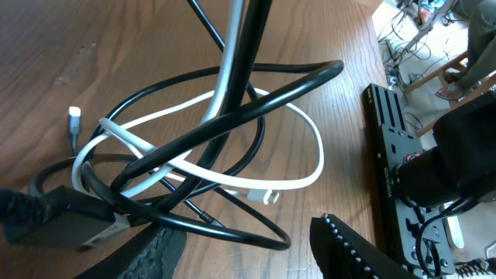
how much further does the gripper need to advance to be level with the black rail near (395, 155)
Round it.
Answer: Something like 24cm.
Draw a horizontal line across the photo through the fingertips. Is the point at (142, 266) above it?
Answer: No.
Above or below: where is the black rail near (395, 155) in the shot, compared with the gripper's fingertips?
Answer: The black rail near (395, 155) appears above the gripper's fingertips in the shot.
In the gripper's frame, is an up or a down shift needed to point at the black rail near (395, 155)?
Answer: Move down.
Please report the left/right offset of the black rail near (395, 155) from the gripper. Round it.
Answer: 21cm right, approximately.
